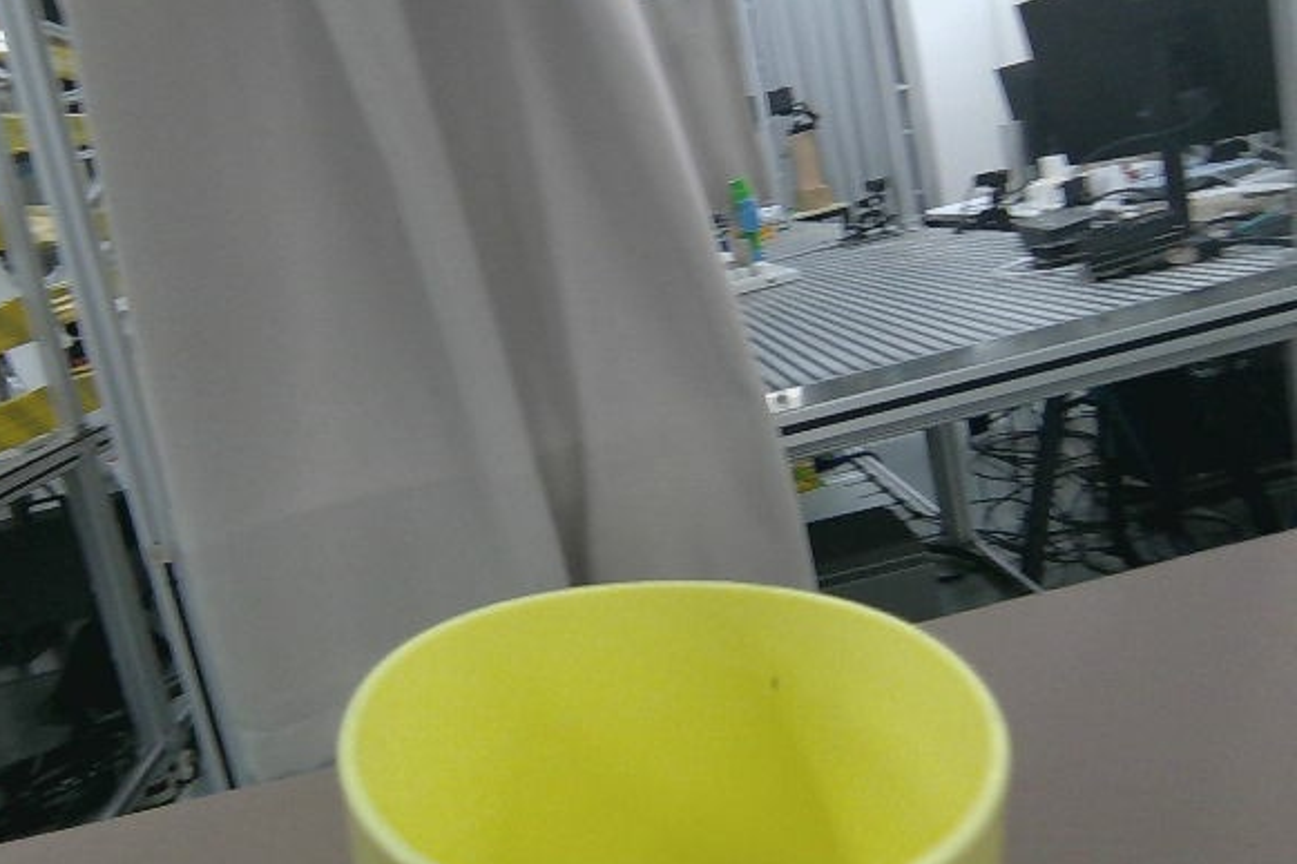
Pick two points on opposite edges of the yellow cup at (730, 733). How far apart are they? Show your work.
True span ≈ 7.5 cm
Edge pixels: (342, 733), (1005, 733)
Span in the image = 1005 − 342 = 663 px
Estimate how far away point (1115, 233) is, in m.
1.156
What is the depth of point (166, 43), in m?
0.915
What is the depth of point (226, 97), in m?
0.932
